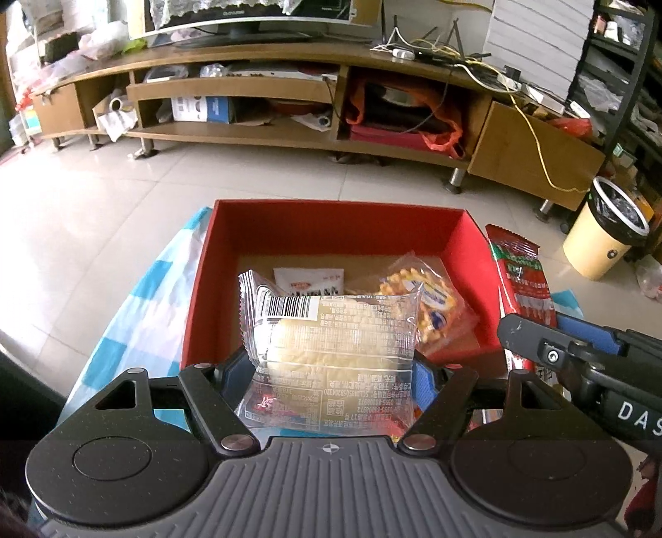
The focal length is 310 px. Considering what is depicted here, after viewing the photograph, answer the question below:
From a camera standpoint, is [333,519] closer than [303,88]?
Yes

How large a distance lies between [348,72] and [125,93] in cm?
90.4

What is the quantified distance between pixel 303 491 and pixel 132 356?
27.4cm

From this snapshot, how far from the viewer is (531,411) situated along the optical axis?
63 mm

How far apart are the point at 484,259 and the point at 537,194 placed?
731mm

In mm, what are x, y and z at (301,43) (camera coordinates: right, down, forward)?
(-87, -707, 723)

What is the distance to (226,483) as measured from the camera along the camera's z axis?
0.153 feet

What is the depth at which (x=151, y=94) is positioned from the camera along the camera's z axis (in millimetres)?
735

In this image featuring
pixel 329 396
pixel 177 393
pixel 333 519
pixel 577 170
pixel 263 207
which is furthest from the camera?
pixel 577 170

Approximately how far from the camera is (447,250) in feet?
1.233

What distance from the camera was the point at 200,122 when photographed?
2.912 ft

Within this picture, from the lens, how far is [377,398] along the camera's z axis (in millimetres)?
119

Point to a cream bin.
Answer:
(608,232)

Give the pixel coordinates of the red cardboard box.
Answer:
(331, 219)

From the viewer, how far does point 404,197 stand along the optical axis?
90.5cm

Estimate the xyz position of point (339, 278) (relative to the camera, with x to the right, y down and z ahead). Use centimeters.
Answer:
(0.9, -0.3, 31.5)

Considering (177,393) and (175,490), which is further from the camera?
(177,393)

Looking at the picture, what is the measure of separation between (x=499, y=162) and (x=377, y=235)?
0.664 m

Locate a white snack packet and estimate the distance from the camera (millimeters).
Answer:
(308, 282), 308 millimeters

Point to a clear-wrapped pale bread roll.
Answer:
[331, 344]

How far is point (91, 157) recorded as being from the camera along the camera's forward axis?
97.6 cm

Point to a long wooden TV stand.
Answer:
(290,104)
